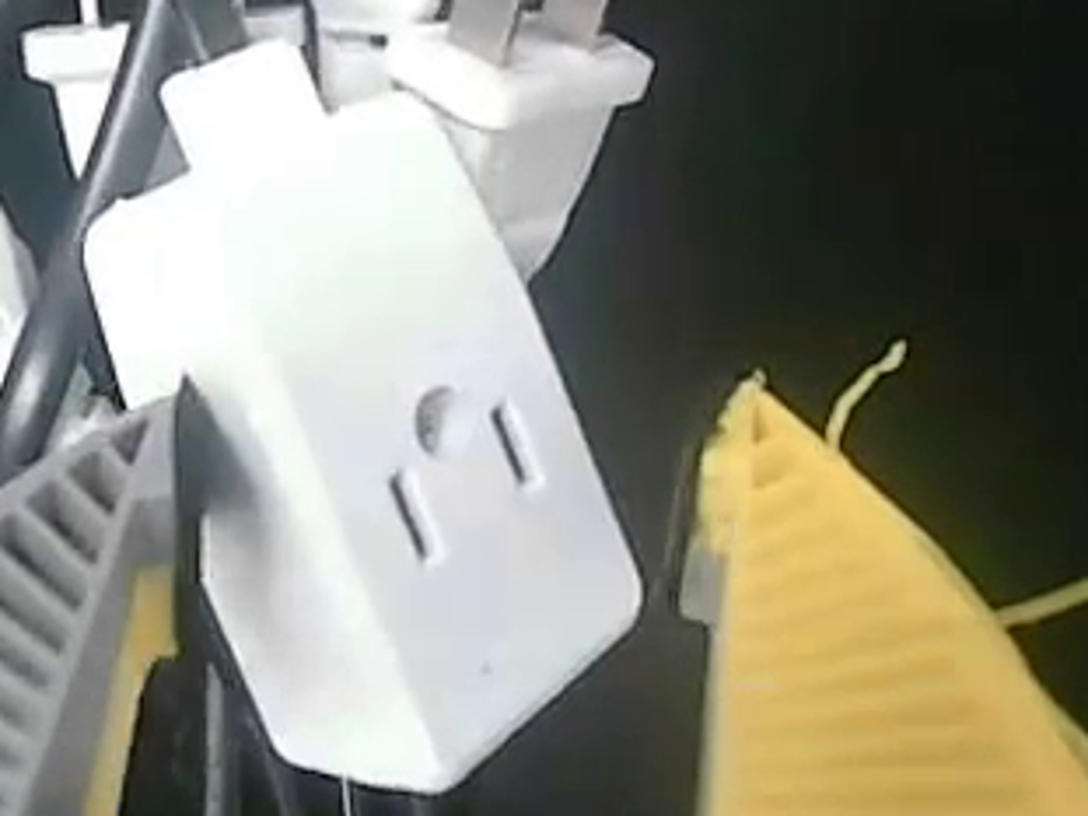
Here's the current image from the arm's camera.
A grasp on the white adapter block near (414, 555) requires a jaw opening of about 28 mm.
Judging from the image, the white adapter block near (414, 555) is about 55 mm long.
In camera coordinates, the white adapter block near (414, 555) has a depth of 117 mm.
